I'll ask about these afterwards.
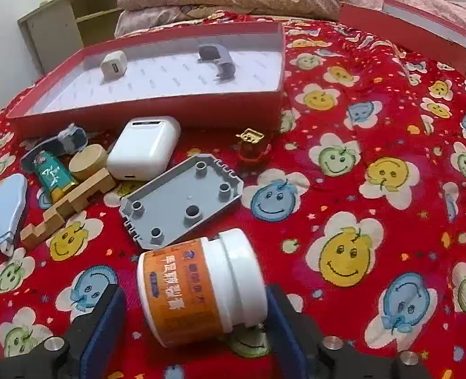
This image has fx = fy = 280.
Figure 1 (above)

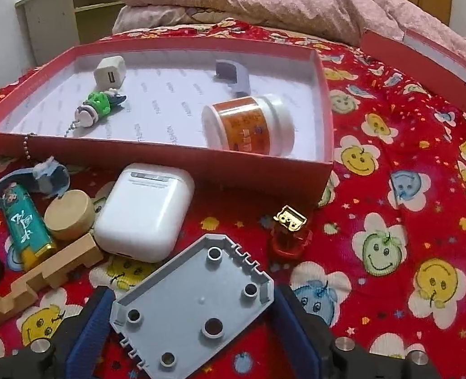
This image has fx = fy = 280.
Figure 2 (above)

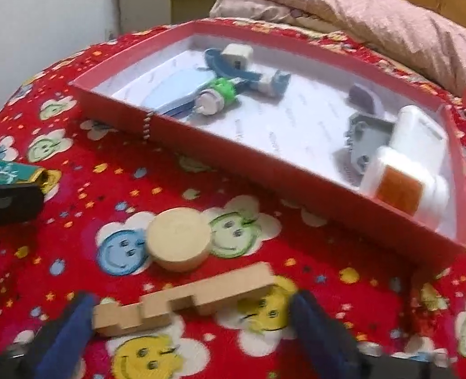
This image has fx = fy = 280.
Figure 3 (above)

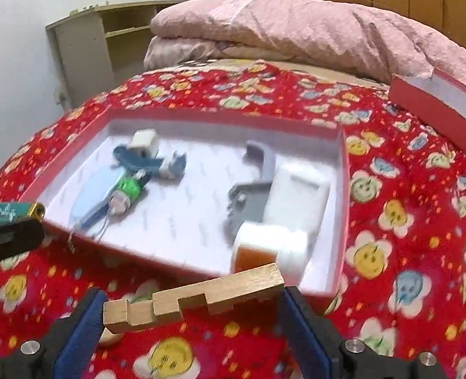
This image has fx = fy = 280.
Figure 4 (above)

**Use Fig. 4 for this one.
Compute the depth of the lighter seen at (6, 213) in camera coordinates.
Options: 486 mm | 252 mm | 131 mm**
131 mm

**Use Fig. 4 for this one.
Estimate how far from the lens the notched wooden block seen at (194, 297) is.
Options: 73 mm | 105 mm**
105 mm

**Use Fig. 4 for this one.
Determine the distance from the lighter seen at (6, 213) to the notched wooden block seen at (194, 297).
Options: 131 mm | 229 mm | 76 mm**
131 mm

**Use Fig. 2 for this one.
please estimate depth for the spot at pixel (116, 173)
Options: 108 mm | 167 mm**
167 mm

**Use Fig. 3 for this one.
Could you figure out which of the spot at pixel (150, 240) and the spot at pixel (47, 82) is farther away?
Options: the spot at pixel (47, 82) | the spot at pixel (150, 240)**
the spot at pixel (47, 82)

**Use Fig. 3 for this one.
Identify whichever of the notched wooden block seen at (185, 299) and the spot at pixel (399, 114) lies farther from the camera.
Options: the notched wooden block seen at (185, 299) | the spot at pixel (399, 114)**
the spot at pixel (399, 114)

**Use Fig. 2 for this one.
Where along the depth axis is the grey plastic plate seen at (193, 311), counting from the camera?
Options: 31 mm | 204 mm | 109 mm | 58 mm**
109 mm

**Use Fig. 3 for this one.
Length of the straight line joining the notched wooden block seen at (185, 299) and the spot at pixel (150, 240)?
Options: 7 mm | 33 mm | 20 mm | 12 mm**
33 mm

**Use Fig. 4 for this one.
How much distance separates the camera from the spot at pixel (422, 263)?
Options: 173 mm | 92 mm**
173 mm

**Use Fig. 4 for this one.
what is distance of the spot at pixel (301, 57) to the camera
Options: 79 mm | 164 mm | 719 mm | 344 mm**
719 mm

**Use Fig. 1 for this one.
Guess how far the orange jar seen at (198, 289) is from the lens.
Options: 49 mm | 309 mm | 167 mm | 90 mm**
90 mm

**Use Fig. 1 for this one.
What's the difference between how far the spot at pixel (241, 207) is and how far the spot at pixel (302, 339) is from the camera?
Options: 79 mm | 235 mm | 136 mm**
79 mm

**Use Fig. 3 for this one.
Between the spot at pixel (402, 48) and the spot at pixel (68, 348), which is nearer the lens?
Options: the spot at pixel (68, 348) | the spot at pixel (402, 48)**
the spot at pixel (68, 348)

